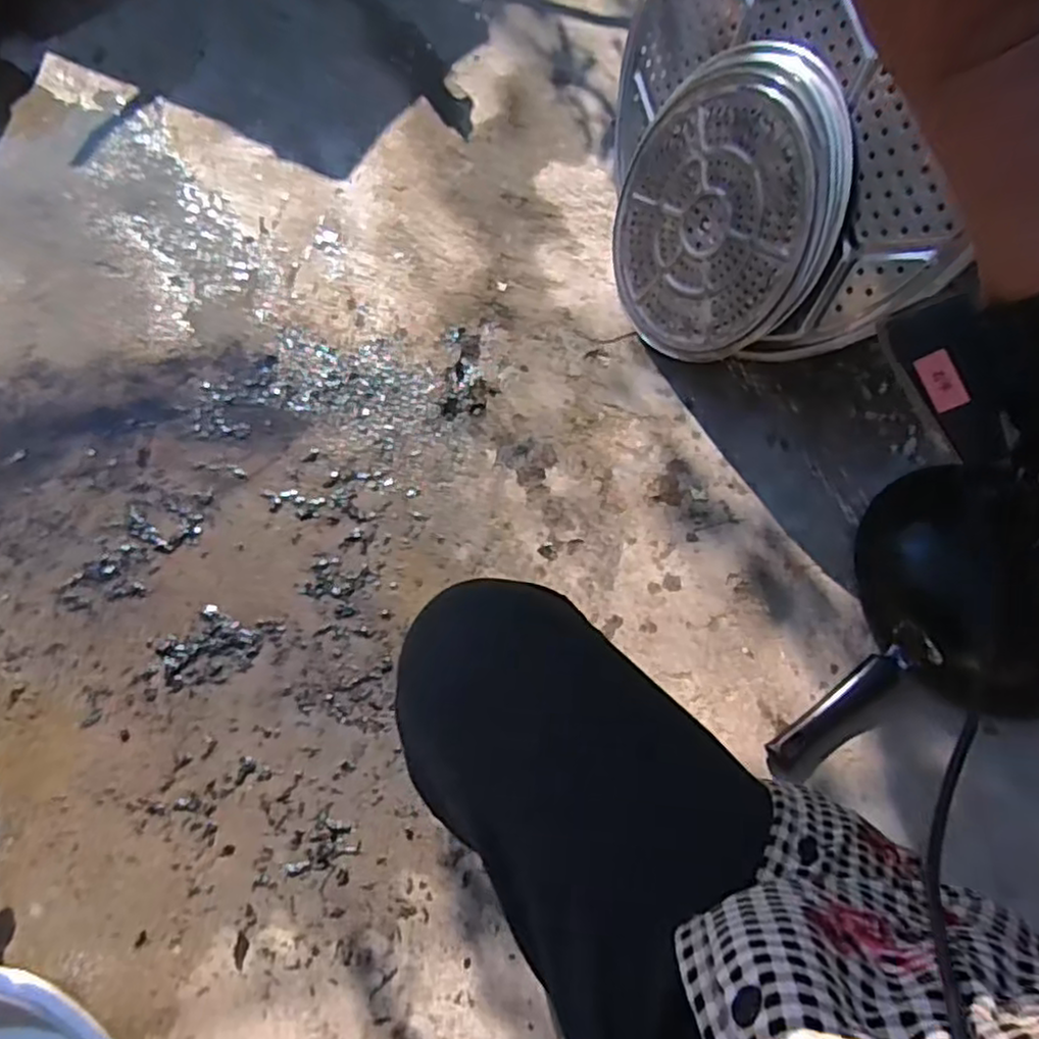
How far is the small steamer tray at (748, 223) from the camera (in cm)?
89.1
